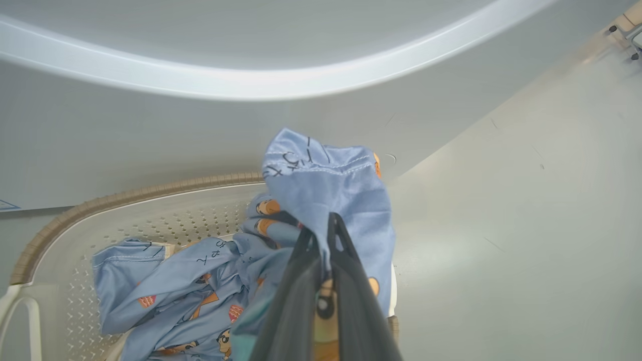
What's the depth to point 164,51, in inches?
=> Roughly 6.3 in from the viewpoint.
